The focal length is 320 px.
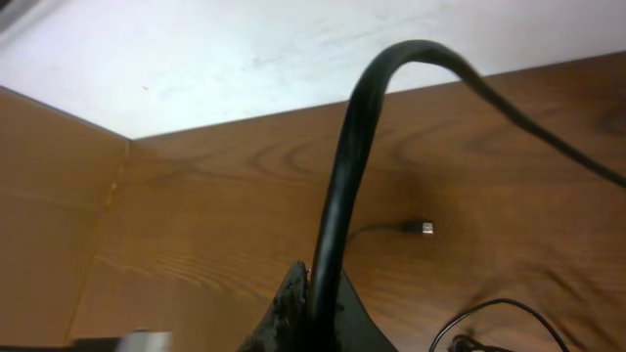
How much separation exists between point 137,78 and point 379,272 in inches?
21.74

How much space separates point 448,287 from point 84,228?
2.959 feet

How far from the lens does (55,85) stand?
680 mm

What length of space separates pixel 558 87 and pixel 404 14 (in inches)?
8.62

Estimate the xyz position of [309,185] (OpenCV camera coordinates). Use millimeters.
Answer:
(-1, 18, 548)

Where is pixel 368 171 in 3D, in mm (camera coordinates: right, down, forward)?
(91, -5, 497)

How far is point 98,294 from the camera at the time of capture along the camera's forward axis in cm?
78.2

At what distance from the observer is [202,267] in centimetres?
62.0

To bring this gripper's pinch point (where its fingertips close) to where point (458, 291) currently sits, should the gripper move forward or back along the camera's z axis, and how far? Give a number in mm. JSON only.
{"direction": "forward", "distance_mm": 288}

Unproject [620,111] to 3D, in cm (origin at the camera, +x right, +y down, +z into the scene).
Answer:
(35.0, -7.1, 35.5)

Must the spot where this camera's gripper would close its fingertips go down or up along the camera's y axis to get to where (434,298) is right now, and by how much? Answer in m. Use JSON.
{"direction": "down", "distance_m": 0.120}

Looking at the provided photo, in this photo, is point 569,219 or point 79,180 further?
point 79,180

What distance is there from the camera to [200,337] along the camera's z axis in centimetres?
56.9

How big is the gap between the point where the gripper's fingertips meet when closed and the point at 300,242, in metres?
0.434

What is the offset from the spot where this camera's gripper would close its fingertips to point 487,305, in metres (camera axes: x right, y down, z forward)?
(0.205, 0.116, 0.268)

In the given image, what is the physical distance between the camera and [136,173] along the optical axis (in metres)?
0.861

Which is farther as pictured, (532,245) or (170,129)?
(170,129)

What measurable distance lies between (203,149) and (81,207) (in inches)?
16.03

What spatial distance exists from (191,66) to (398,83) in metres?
0.342

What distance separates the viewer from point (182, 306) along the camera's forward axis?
2.025 ft

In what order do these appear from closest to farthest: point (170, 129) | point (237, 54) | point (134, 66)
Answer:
point (237, 54) → point (134, 66) → point (170, 129)

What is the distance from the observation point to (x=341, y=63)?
466 mm

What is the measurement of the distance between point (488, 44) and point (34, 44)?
0.720 metres

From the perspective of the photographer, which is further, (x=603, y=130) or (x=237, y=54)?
(x=237, y=54)

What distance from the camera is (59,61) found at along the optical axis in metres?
0.582

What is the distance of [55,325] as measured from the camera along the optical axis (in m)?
0.788

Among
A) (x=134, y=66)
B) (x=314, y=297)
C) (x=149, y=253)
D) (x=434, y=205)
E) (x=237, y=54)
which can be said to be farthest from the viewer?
(x=149, y=253)
